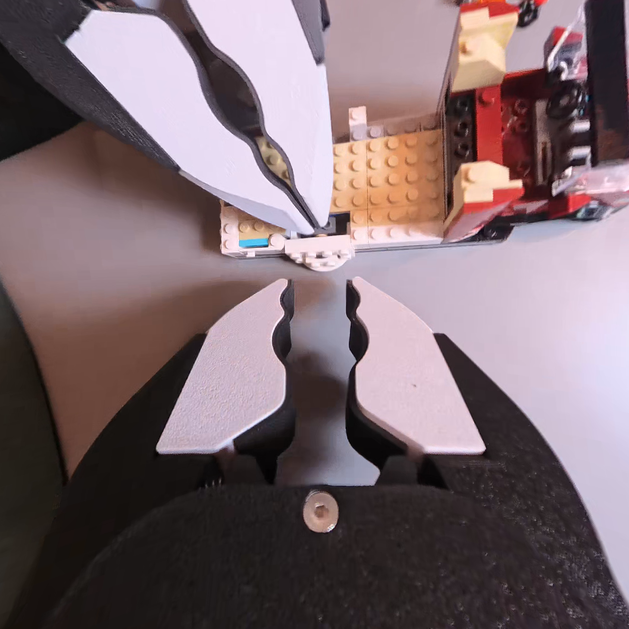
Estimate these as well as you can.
sensor-to-lego truck at 397,176 distance (inches) = 5.1
the grey table at 505,331 z distance from camera (inches) = 5.5
lens-to-spot at pixel 189,69 distance (inches) = 3.5
estimated depth of the spot at pixel 45,384 (inches) = 8.3
